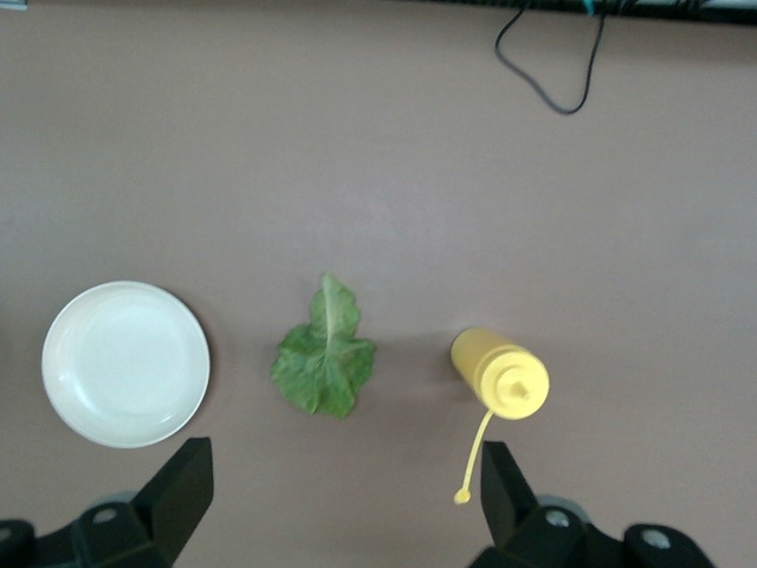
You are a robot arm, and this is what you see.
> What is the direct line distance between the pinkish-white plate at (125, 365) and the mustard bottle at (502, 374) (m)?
0.450 m
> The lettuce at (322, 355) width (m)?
0.111 m
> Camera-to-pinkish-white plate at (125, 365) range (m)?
0.561 m
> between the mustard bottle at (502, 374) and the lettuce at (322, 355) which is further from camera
the lettuce
